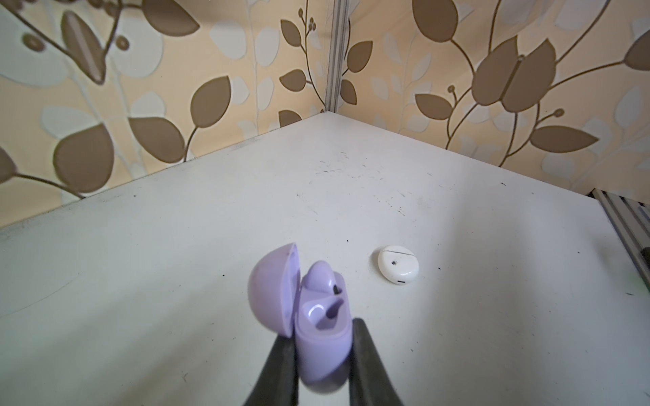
The width across the shut white case seen at <398, 264> works out to 50 millimeters.
Comparing the lilac charging case seen at <317, 359> with the shut white case seen at <398, 264>, the nearer to the camera is the lilac charging case.
Measured in 3D, the distance from the shut white case seen at <398, 264> to the lilac charging case seen at <317, 359> is 217 millimeters.
